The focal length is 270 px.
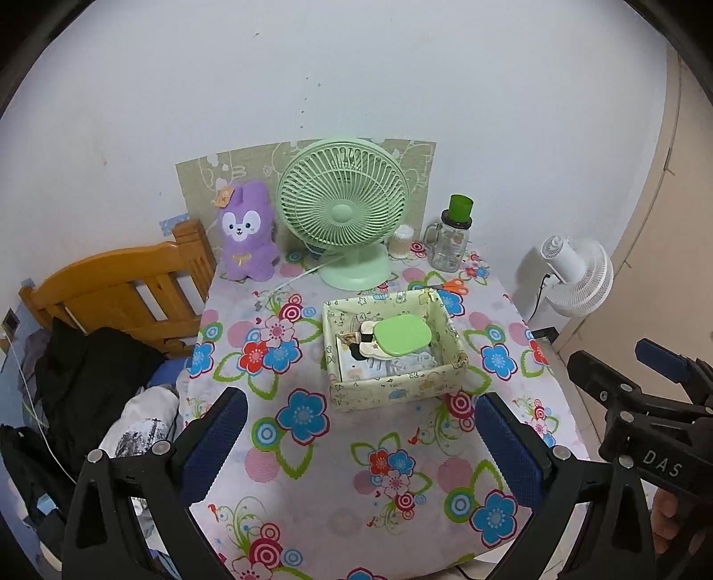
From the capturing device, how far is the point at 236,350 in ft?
1.57

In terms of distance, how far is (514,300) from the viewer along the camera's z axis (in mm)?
1037

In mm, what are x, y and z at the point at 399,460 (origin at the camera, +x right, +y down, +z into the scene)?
(59, 219, 359)

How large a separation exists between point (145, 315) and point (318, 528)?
2.666 ft

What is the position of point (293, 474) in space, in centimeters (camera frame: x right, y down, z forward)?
(-9.6, 23.6, 33.9)

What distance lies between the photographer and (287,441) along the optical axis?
372mm

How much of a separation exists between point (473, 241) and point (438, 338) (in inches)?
18.51

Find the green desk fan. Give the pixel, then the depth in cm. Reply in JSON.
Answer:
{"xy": [343, 214], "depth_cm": 40.6}

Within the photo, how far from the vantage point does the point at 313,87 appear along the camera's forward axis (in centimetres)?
40.1

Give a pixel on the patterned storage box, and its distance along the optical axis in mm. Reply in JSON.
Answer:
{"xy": [397, 393], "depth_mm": 375}

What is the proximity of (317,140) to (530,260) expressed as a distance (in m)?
0.84

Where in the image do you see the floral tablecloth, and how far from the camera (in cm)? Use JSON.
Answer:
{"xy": [312, 482], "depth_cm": 33.3}

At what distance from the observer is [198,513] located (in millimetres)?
273

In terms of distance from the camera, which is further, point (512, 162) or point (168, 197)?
point (512, 162)

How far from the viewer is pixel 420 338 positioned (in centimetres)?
42.3

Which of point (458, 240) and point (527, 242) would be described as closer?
point (458, 240)

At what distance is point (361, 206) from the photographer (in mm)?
397

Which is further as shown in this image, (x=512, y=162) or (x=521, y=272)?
(x=521, y=272)

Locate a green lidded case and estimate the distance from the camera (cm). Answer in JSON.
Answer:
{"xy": [402, 335], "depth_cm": 42.6}

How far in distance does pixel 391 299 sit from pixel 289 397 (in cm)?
23.3

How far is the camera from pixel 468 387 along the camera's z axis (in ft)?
1.44
